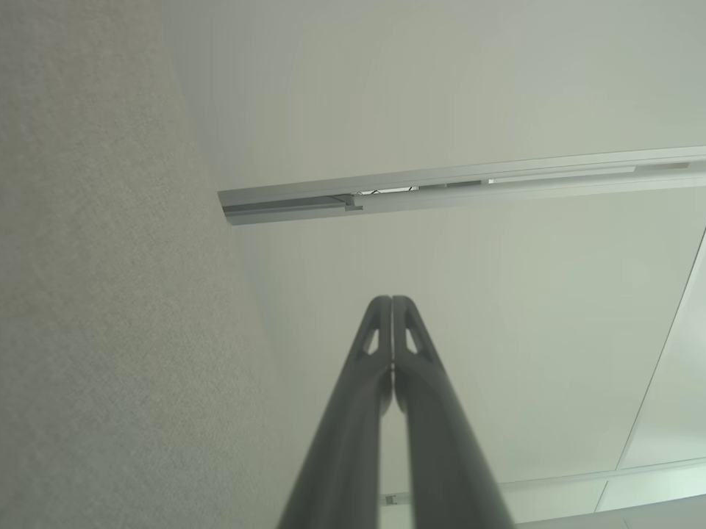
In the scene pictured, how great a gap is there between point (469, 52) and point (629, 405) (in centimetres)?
99.8

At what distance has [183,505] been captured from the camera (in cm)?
26.4

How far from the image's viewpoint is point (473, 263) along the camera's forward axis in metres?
0.715

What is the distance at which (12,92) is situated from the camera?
0.169 meters

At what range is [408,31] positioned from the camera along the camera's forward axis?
20.11 inches

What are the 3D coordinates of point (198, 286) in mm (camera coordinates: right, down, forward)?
(-126, 19, 317)

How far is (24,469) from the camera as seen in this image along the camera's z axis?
160 mm

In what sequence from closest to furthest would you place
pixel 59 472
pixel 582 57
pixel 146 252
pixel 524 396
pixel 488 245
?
pixel 59 472 → pixel 146 252 → pixel 582 57 → pixel 488 245 → pixel 524 396

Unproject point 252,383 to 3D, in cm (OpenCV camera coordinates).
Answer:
(-10.9, 13.0, 41.5)

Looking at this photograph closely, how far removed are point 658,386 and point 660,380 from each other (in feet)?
0.077

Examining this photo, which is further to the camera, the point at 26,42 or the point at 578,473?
the point at 578,473

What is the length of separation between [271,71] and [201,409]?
475 millimetres

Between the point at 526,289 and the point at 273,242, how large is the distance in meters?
0.526

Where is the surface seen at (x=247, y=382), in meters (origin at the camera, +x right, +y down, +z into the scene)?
(-0.109, 0.123, 0.397)

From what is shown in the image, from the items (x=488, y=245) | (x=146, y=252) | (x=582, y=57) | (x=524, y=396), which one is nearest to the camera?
(x=146, y=252)

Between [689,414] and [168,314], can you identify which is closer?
[168,314]

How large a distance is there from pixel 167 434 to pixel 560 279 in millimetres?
734

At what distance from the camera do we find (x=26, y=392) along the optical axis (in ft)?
0.541

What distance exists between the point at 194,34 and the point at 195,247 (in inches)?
15.65

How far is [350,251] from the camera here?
717 millimetres

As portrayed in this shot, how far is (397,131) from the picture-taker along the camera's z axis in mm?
586

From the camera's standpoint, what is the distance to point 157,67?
29.1 cm
